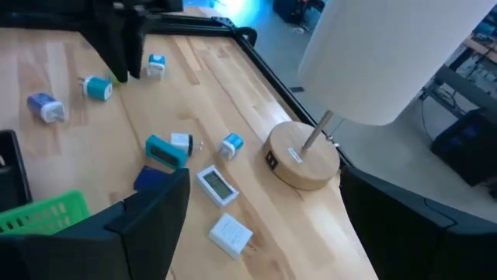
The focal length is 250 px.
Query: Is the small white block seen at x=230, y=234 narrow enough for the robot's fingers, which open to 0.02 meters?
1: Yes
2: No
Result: 2
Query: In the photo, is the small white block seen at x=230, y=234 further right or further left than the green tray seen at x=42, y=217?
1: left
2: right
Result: 2
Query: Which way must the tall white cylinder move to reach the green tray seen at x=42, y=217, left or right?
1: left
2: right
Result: 1
